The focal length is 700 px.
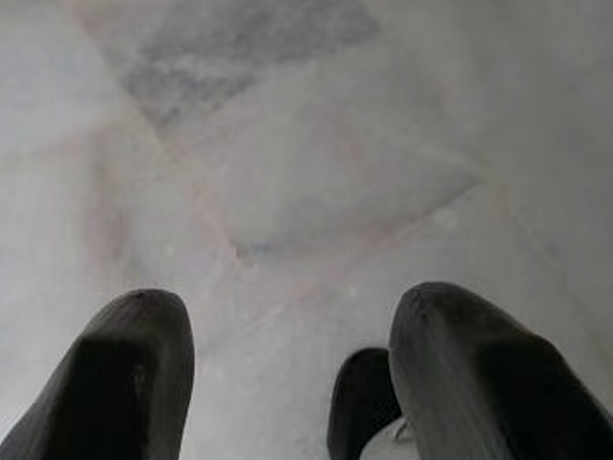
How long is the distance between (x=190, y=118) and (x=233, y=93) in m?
0.051

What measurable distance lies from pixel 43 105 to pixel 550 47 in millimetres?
551

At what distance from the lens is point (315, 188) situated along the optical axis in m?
0.712

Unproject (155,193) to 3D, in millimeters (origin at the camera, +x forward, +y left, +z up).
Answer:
(709, 156, 37)

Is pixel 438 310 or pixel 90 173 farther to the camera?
pixel 90 173

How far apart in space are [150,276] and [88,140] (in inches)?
6.33

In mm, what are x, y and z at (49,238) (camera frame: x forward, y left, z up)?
(699, 266, -8)

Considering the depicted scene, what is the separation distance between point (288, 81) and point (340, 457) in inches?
14.94

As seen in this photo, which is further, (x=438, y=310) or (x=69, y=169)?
(x=69, y=169)

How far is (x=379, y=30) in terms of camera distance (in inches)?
29.71

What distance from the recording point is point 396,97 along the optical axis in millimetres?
737

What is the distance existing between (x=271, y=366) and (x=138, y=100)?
309 mm

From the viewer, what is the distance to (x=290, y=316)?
685 mm

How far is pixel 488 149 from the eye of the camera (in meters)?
0.733

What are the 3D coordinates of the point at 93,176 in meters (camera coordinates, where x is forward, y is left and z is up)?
(0.712, 0.222, 0.056)

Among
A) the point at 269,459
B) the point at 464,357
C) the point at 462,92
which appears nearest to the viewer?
the point at 464,357

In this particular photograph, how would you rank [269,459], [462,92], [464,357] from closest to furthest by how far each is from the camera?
[464,357]
[269,459]
[462,92]

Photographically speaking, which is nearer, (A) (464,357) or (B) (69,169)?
(A) (464,357)

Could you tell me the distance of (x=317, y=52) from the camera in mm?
744

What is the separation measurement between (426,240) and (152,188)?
0.281 m

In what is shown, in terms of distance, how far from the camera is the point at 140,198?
0.708 metres

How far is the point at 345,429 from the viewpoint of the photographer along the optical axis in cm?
59.8

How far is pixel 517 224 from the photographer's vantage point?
0.715 meters
